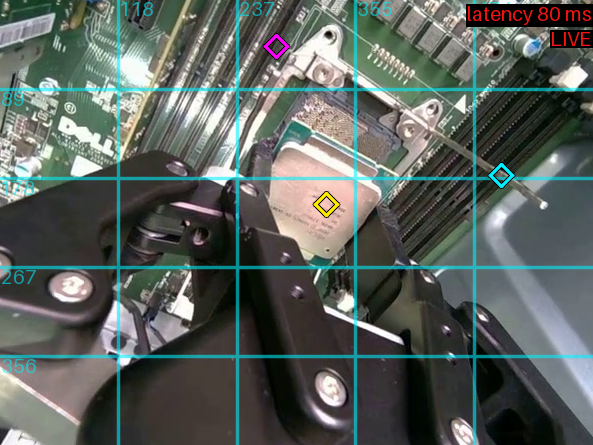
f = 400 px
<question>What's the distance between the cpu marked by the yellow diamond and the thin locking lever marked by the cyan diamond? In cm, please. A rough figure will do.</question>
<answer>6 centimeters.</answer>
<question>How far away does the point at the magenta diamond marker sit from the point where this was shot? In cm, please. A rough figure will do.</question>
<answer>16 centimeters.</answer>
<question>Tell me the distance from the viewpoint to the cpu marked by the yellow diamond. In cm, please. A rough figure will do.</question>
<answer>15 centimeters.</answer>
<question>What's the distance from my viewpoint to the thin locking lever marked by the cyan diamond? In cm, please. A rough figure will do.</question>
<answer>13 centimeters.</answer>
